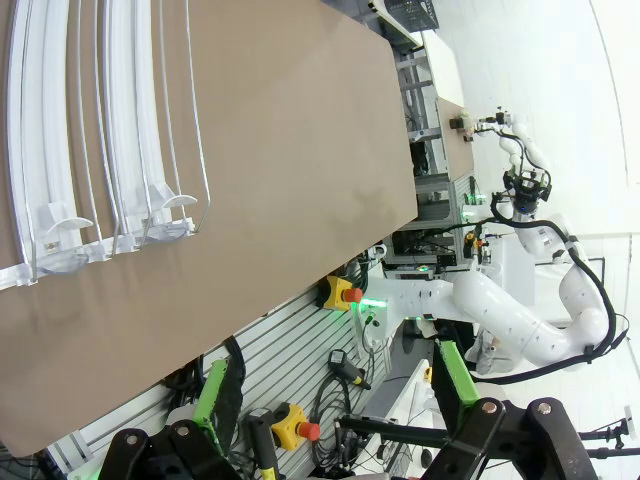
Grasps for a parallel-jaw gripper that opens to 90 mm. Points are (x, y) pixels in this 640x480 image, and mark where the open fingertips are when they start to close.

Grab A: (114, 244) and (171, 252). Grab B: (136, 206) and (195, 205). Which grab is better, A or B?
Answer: B

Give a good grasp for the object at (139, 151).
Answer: [[169, 171], [185, 251]]

